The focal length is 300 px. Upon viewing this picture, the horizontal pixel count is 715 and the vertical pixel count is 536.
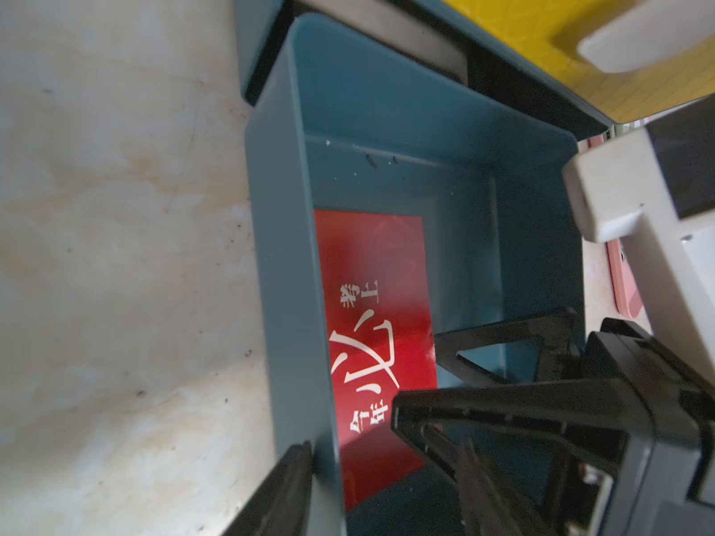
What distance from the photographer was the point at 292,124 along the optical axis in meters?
0.09

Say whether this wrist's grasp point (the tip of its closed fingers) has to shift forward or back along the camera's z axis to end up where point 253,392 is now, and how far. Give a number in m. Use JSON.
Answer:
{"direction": "forward", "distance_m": 0.033}

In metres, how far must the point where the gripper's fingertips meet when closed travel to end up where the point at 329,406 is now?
0.03

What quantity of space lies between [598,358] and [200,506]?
0.16 m

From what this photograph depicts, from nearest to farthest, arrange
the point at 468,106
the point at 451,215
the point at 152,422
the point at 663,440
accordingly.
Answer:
the point at 663,440 < the point at 152,422 < the point at 468,106 < the point at 451,215

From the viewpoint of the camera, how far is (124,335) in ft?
0.34

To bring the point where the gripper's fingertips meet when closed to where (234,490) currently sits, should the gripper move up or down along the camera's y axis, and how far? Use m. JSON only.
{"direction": "down", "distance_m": 0.029}

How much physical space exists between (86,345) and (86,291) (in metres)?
0.02

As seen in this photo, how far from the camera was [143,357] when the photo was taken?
0.351 feet

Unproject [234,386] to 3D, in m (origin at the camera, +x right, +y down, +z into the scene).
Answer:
(-0.049, 0.045, 0.122)

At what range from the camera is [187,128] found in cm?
11.7

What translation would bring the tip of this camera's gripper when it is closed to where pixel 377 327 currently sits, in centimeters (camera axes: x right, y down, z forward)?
(0.4, -2.7, 5.1)

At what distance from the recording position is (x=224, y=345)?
121 millimetres

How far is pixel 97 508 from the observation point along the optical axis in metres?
0.10

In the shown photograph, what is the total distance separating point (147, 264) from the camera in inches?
4.29

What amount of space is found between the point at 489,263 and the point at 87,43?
22.1cm

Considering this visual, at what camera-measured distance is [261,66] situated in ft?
0.39

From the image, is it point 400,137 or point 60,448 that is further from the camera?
point 400,137

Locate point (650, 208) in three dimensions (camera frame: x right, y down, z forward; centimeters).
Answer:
(8.2, -1.6, 8.0)

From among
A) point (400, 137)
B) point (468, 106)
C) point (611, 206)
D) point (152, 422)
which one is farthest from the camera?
point (400, 137)

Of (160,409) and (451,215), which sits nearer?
(160,409)

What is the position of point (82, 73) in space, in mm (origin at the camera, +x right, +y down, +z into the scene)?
(-85, -56, 102)

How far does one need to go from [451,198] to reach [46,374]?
0.643 ft

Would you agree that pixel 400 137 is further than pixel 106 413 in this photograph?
Yes

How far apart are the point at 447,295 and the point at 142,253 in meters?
0.15

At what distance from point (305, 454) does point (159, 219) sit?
0.09 meters

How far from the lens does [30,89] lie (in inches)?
3.78
